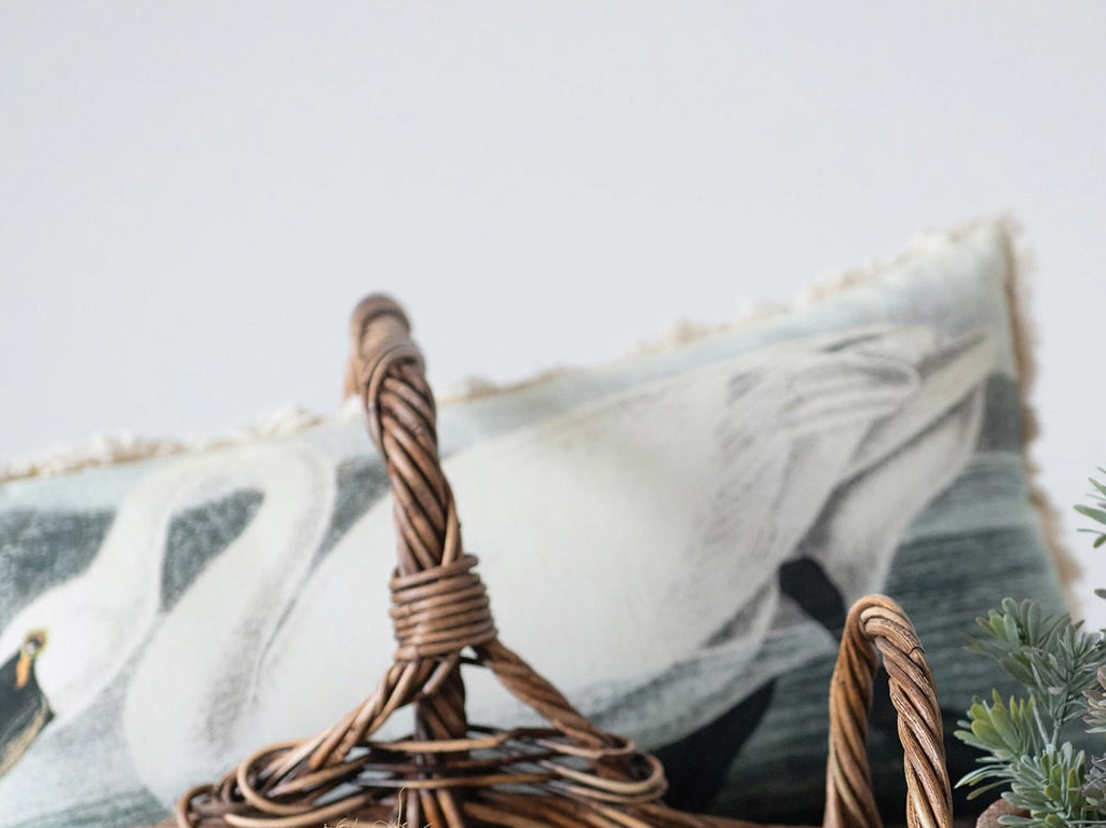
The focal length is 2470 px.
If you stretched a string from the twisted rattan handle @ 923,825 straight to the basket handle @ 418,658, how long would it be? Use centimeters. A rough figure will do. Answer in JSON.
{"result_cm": 29}
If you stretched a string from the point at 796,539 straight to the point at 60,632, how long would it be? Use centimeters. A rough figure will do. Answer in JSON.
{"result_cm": 37}
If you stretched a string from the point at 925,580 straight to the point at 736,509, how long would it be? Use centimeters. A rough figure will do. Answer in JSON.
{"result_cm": 10}
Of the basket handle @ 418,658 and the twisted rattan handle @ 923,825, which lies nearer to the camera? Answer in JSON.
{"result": "twisted rattan handle"}
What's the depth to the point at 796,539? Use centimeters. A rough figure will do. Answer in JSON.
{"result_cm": 127}
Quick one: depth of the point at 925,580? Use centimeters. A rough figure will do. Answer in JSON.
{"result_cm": 127}
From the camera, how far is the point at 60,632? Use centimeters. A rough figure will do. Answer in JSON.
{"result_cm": 120}
